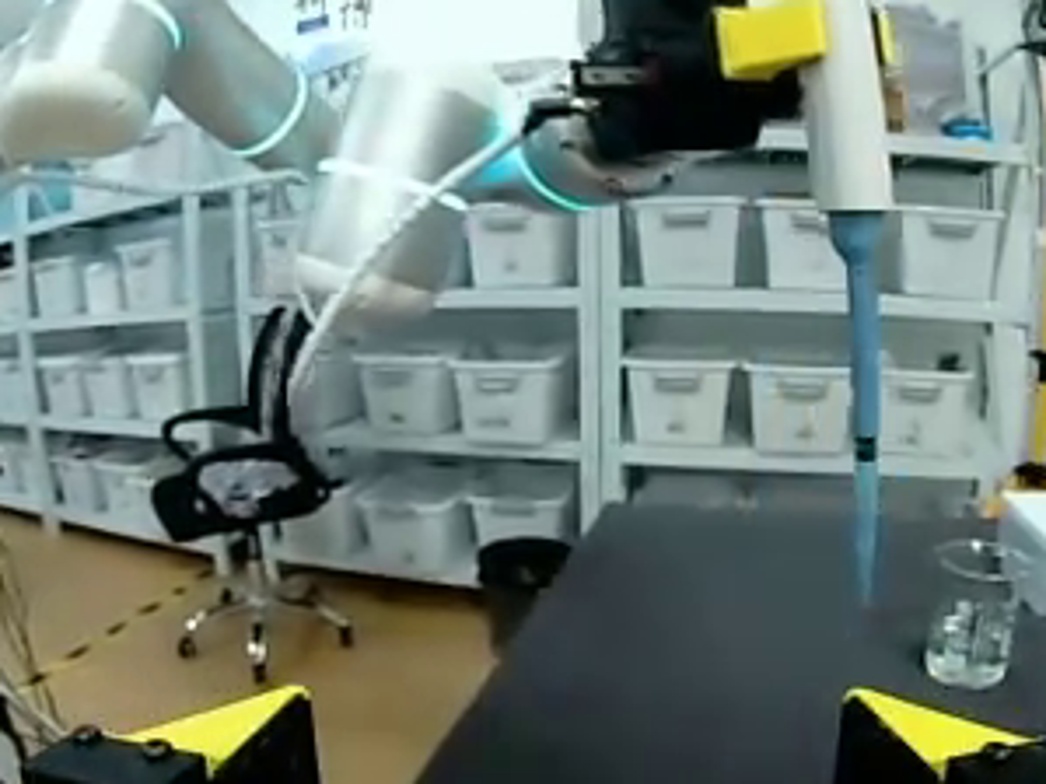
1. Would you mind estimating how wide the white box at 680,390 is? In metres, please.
0.25 m
